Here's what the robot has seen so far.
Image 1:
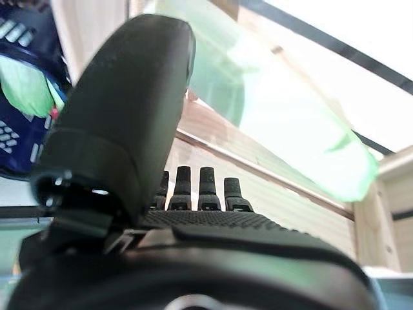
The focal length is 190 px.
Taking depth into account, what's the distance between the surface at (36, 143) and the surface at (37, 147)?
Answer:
0.014 m
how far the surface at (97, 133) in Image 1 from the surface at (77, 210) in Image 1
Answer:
0.021 m
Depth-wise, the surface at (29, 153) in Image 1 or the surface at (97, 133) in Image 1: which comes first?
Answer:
The surface at (97, 133) in Image 1
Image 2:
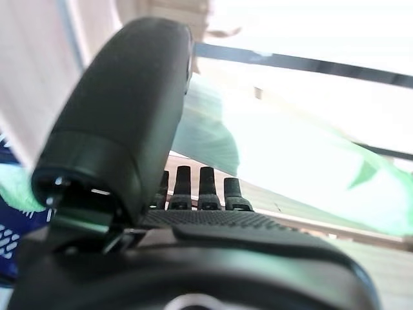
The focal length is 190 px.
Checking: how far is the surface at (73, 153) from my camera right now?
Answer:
0.051 m
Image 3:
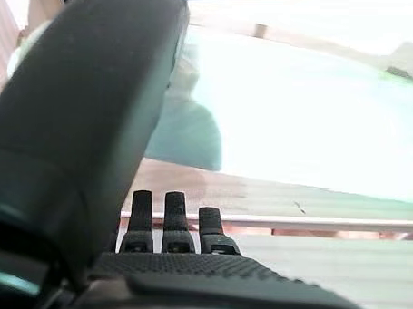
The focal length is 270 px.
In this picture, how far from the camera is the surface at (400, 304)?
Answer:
0.194 m
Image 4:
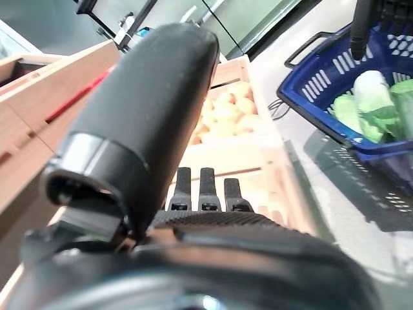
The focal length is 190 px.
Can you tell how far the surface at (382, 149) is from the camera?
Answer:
0.309 m
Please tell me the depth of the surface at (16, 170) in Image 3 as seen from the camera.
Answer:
0.046 m
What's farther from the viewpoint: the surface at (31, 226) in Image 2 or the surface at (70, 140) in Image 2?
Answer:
The surface at (31, 226) in Image 2
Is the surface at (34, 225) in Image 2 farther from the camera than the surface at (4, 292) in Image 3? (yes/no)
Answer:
Yes
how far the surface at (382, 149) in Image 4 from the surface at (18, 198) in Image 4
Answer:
0.555 m
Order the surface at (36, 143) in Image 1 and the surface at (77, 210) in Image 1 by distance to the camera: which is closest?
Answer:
The surface at (77, 210) in Image 1
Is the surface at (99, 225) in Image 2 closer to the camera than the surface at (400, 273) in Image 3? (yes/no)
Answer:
Yes
